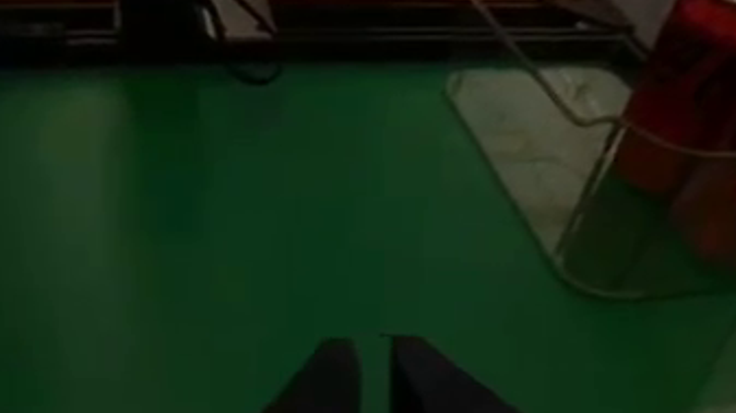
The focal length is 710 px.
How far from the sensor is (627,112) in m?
0.46

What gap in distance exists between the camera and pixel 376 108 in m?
0.51

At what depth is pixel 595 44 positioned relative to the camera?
605mm

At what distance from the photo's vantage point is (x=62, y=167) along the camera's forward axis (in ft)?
1.34

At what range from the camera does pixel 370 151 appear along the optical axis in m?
0.47

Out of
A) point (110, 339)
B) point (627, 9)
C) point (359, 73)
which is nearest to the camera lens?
point (110, 339)

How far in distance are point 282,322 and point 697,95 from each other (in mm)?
255

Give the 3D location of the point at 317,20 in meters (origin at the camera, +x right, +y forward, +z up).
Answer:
(-0.042, 0.572, 0.148)

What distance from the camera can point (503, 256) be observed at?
1.336 feet

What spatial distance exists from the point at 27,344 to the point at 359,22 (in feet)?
1.23

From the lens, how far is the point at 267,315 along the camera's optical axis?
34.5cm

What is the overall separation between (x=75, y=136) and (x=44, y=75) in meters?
0.08

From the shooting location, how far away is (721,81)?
39.5cm

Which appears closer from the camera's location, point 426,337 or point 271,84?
point 426,337

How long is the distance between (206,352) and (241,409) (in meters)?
0.04

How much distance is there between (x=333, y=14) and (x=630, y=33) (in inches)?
9.50

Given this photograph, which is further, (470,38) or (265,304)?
(470,38)

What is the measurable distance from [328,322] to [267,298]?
0.03m

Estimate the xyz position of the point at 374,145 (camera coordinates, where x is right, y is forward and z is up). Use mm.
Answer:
(2, 471, 40)

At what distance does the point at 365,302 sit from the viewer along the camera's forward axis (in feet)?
1.19

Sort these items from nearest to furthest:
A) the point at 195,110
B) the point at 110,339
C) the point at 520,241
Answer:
the point at 110,339 → the point at 520,241 → the point at 195,110

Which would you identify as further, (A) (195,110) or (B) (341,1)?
(B) (341,1)

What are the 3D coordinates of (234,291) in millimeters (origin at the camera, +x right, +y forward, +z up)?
(-69, 354, -44)
